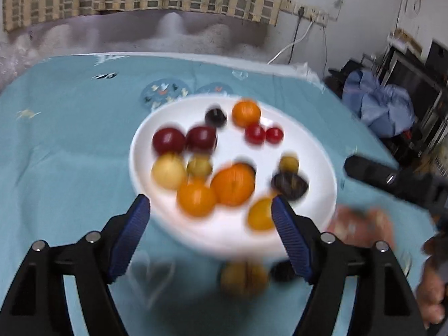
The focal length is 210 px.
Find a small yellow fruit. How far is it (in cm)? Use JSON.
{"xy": [168, 172], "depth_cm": 18.8}
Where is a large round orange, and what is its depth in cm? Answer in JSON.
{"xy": [233, 184], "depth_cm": 18.5}
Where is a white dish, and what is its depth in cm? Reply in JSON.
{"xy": [223, 236], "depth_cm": 18.0}
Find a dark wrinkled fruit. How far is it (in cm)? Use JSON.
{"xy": [288, 184], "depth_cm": 21.3}
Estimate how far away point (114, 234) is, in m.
0.073
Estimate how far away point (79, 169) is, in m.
0.209
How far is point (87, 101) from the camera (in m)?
0.306
